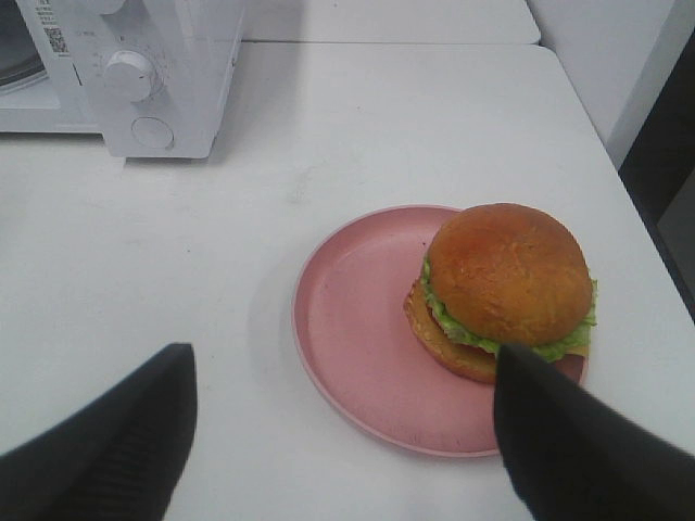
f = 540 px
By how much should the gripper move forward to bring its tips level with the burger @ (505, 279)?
around 7.1 inches

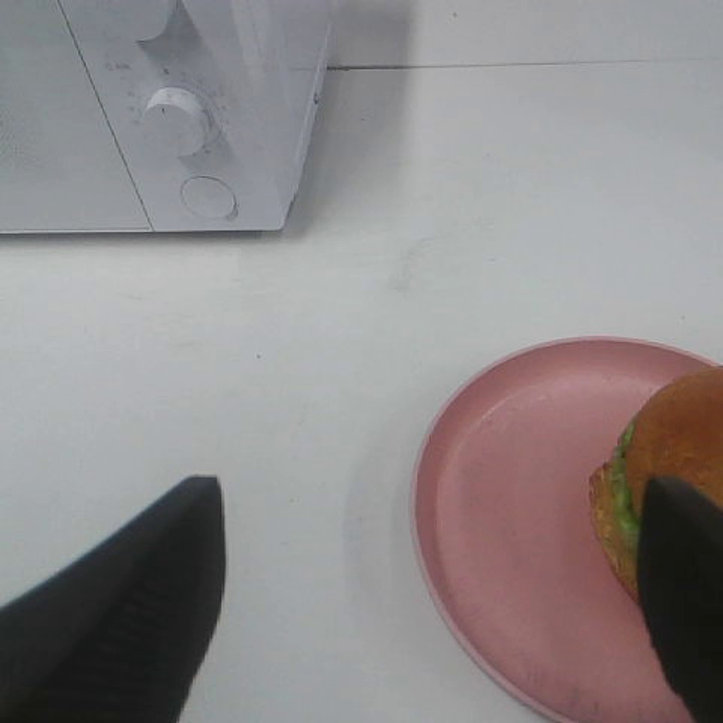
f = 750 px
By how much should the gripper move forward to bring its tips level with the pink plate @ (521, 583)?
around 7.6 inches

